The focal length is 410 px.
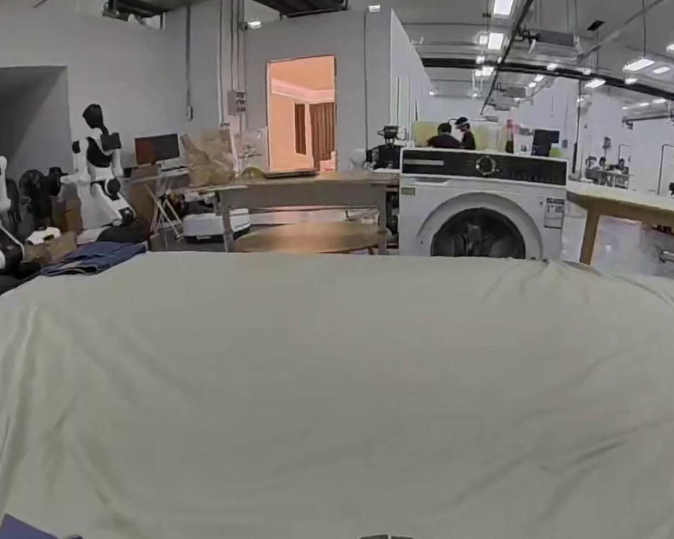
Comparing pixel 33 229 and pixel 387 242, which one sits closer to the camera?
pixel 387 242

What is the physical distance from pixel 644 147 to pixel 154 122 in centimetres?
775.6

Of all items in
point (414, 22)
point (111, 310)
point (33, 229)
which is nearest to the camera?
point (111, 310)

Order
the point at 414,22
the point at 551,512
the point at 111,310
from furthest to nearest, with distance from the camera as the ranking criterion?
the point at 414,22
the point at 111,310
the point at 551,512

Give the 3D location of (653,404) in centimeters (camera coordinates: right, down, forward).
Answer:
(37.6, 14.4, 37.2)

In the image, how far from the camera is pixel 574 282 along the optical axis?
2.637ft

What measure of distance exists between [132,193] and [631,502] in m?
5.110

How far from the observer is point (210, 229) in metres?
3.971

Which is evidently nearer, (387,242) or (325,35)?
(387,242)

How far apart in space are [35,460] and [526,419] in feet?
1.765

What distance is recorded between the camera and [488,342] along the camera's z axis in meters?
0.550

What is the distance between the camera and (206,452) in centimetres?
36.0

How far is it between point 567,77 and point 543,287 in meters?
7.716

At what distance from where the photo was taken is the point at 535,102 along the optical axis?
21.930 feet

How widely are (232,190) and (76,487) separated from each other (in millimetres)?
1494

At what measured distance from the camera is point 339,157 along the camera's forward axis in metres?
6.358

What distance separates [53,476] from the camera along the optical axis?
321 mm

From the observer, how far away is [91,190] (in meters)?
3.543

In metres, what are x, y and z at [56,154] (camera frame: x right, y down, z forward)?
(-3.463, -1.590, 4.362)

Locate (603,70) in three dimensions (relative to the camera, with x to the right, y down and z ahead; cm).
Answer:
(471.6, -403.6, 619.6)

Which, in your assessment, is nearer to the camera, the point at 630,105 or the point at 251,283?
the point at 251,283

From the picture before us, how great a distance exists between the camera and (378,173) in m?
1.646

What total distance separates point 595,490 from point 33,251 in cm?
351.9
